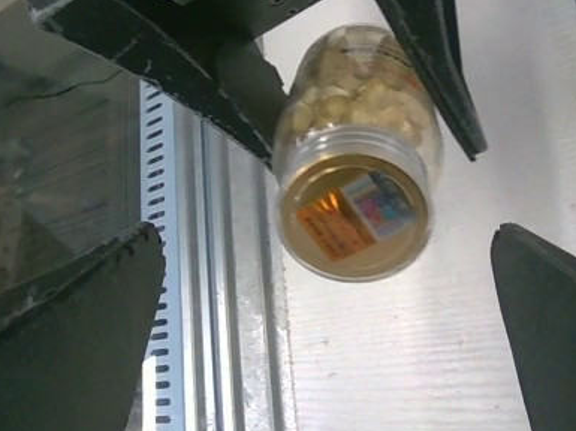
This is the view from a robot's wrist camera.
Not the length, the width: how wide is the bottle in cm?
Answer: 4.8
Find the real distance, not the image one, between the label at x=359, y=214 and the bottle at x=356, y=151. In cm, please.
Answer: 1.7
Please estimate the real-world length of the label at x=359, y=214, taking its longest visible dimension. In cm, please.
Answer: 2.5
